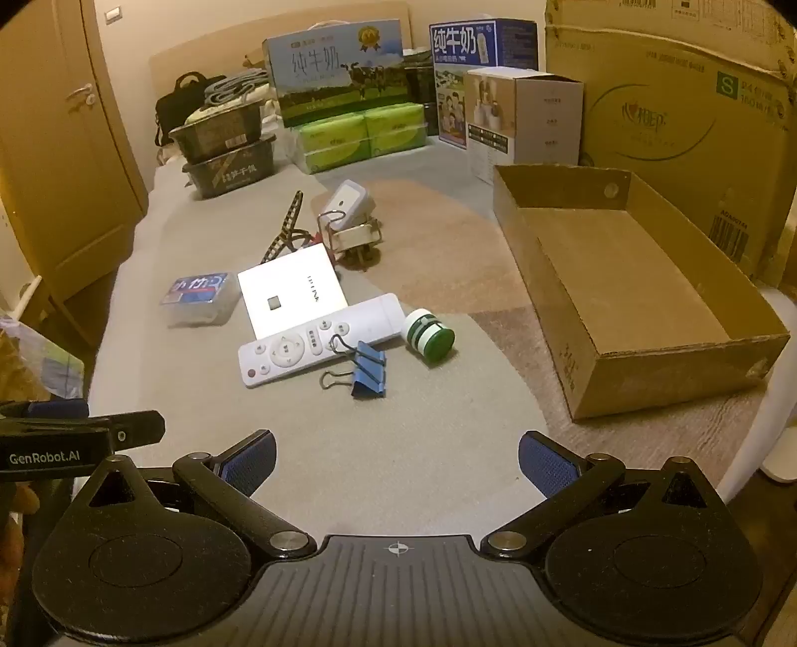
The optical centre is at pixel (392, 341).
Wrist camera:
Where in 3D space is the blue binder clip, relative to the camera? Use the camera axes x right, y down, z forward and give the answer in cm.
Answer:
[-2.1, 2.8, 26.8]
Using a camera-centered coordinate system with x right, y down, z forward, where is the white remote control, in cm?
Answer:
[-8.7, 0.6, 29.5]
